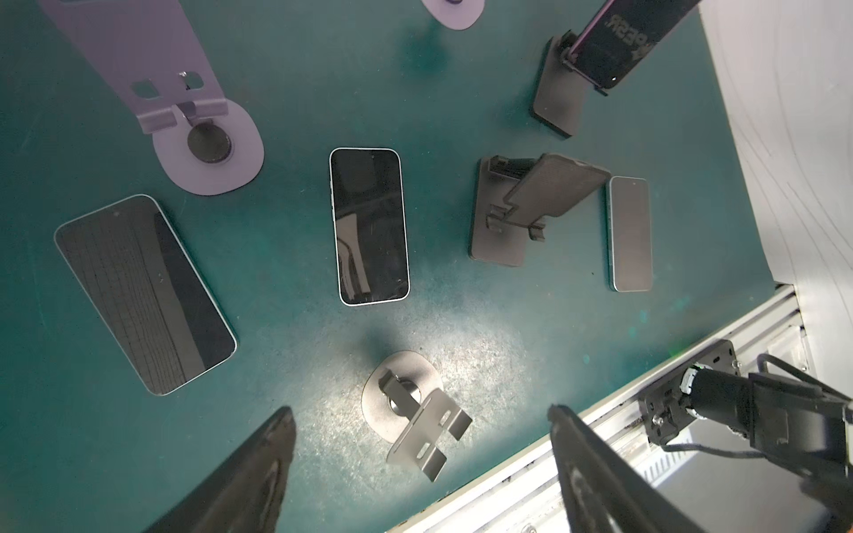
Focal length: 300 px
**Question:** How far is it from the fingertips to the disc-based stand seen at column 134, row 39? Answer in a sentence.
**Answer:** The disc-based stand seen at column 134, row 39 is 25.1 cm away.

**Question:** What's the fingertip-to-target distance if the target is the phone seen at column 368, row 213? Tell me briefly.
**Answer:** Estimated at 24.0 cm.

